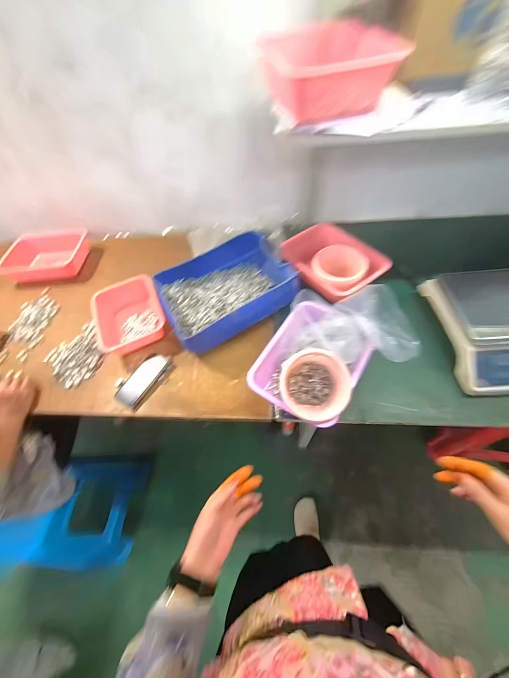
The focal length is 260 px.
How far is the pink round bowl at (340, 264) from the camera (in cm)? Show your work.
Opposite edges: (310, 266), (369, 266)
Actual size ≈ 18.5 cm
Size in pixels = 369 - 310 = 59 px
Depth = focal length * actual size / size in pixels = 260 * 18.5 / 59 = 81.5 cm
